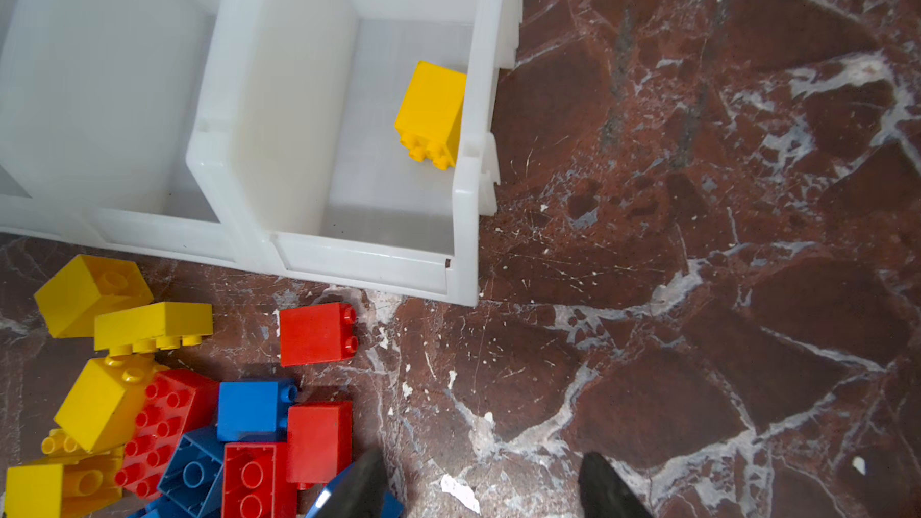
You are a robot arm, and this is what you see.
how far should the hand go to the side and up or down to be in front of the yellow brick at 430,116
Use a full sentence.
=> To point right at the yellow brick at 430,116, I need to shift 2.3 cm to the left and 7.2 cm up.
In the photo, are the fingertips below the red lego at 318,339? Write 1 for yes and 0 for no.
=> 1.
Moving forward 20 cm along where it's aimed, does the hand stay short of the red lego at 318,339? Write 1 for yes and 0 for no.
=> 0
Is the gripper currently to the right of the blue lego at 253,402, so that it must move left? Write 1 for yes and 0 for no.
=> 1
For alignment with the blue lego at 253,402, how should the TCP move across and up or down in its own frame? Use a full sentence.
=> To center the blue lego at 253,402 on the tool axis, the gripper moves 13.0 cm to the left and 7.0 cm down.
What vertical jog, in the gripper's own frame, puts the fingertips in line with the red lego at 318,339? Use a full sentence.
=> For the arm to point straight at the red lego at 318,339, its up/down shift in the gripper's frame is 3.8 cm down.
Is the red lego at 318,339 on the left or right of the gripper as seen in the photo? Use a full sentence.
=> Relative to the gripper, the red lego at 318,339 is on the left.
